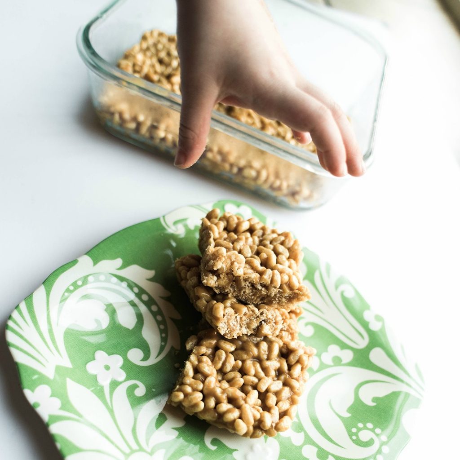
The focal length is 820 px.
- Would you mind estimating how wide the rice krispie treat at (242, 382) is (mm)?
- 55 millimeters
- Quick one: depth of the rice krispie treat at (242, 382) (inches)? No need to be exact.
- 14 inches
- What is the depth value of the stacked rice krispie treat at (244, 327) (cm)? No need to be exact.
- 37 centimeters
